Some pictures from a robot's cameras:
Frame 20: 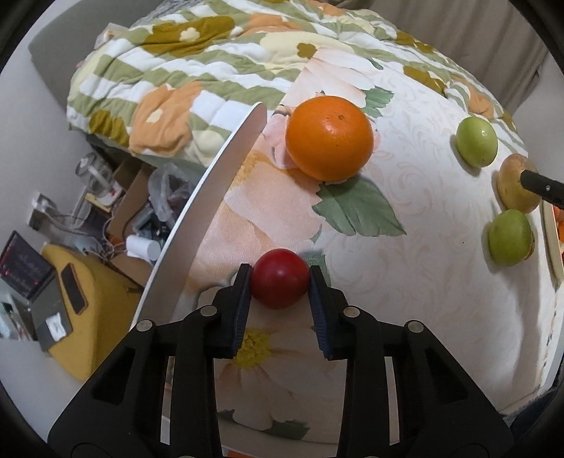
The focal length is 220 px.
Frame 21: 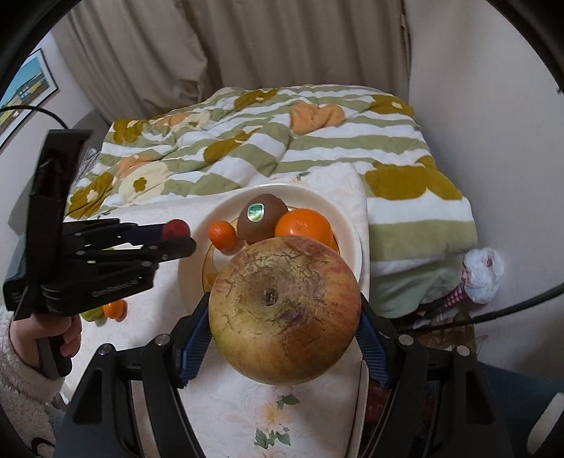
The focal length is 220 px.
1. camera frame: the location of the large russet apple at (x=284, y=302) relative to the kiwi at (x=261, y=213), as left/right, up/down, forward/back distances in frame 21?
0.023 meters right, 0.051 meters down and 0.154 meters back.
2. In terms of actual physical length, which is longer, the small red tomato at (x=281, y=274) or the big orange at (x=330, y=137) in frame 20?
The big orange.
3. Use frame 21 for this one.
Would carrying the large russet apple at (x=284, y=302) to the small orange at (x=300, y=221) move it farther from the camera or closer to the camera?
Farther.
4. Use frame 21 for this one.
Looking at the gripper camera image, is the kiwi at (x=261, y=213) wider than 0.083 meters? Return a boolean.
False
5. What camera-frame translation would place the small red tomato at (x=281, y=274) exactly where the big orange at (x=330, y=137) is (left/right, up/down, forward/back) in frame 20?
0.027 meters right, 0.072 meters up and 0.012 meters forward.
